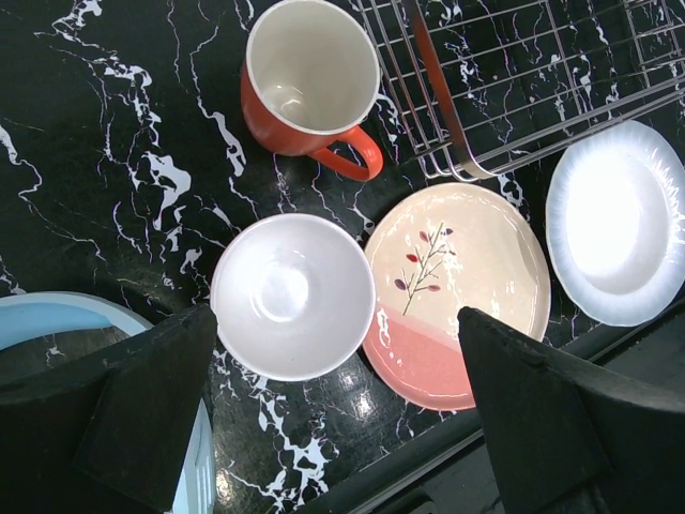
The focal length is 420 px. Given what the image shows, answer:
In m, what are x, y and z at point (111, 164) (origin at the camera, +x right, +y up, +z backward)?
(-0.170, 0.071, -0.303)

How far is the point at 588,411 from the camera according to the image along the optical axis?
0.074 m

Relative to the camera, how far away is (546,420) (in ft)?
0.291

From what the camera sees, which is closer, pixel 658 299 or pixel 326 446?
pixel 326 446

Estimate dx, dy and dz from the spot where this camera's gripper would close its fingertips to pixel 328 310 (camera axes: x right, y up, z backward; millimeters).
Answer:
(-11, -19, -180)

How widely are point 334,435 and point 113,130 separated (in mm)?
300

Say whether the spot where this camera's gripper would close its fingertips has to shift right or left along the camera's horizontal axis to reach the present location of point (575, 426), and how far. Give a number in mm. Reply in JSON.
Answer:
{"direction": "right", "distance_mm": 46}

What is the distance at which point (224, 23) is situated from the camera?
1.080 ft

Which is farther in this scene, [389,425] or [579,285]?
[579,285]

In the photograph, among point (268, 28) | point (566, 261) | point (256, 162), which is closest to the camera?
point (268, 28)

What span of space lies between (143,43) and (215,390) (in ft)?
0.888

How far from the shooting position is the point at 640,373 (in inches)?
18.85

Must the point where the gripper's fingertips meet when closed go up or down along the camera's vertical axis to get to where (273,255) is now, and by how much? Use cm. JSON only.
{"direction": "up", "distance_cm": 2.4}

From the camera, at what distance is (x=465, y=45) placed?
0.403 meters

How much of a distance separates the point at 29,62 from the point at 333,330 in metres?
0.286

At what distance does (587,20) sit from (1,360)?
626mm

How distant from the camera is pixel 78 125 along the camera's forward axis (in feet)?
0.971

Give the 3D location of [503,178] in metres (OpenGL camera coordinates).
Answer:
(0.160, 0.083, -0.418)

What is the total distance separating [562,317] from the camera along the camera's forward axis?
44.4cm

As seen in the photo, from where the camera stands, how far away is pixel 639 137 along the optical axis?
424mm

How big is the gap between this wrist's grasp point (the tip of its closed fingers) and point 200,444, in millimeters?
167

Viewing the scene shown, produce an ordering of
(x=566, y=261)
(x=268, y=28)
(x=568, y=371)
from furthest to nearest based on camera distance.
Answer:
1. (x=566, y=261)
2. (x=268, y=28)
3. (x=568, y=371)

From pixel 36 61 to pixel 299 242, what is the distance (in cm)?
22.1

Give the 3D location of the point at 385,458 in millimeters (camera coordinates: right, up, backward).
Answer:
(38, -180, -378)

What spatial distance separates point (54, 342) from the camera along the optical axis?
0.953 feet

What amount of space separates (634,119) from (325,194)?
388 mm

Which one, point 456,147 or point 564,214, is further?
point 564,214
